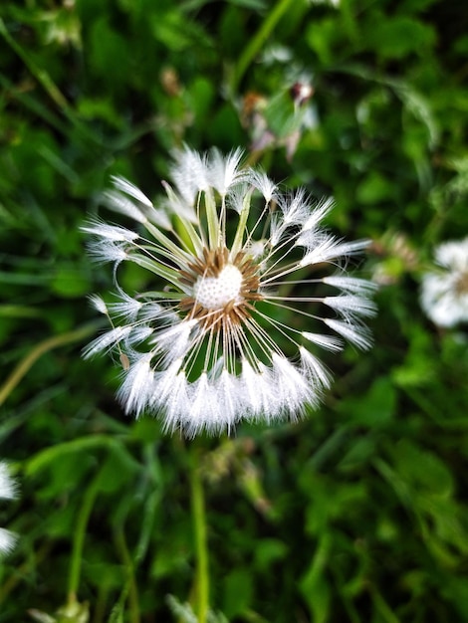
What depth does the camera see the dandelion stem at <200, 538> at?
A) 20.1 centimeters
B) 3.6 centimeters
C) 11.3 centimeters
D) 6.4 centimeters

A) 20.1 centimeters

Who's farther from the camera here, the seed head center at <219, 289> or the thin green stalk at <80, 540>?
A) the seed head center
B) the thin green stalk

B) the thin green stalk

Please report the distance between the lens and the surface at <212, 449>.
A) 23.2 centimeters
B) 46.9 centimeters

A) 23.2 centimeters

